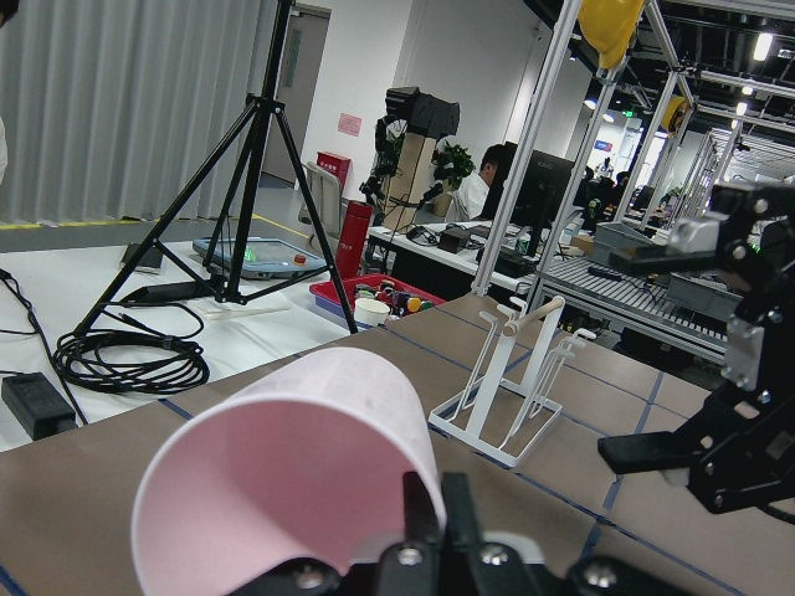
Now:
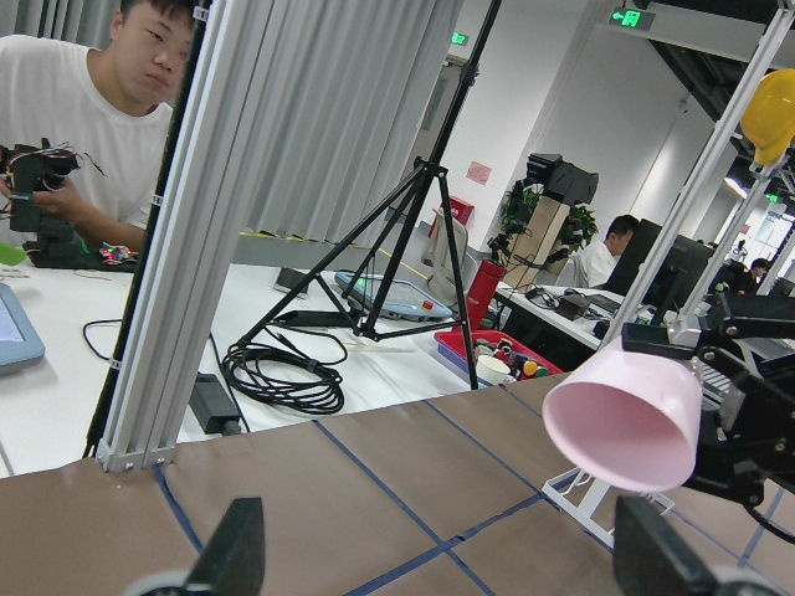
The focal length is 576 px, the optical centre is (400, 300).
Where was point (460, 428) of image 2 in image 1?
hidden
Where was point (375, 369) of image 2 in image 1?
[246, 334]
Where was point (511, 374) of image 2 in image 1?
[393, 313]
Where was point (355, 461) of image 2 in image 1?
hidden
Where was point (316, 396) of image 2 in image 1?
[173, 374]
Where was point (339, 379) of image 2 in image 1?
[199, 350]
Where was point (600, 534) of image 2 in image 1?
[491, 451]
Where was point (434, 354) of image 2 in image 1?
[311, 308]
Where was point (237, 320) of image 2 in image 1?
[75, 309]
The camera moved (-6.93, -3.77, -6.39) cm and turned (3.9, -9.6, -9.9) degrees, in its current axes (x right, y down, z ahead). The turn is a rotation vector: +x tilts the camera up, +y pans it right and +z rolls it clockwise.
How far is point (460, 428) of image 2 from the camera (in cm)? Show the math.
Same point in image 1: hidden, so can't triangulate
Estimated depth ≈ 90.6 cm
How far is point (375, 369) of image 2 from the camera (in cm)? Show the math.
Same point in image 1: (246, 334)
Lens distortion: small
Corrected for the turn = (246, 334) rotated by (-3.9, 9.6, 9.9) degrees = (338, 354)
Shift in x = 338 - 375 = -37 px
Pixels from centre = 338 - 400 = -62 px
Depth = (focal length · move right - pixels from centre · move ahead) / shift = (576 · (-6.93) - (-62) · (-6.39)) / (-37) = (-3991.68 - 396.18) / (-37) = -4387.86 / (-37) = 118.6 cm
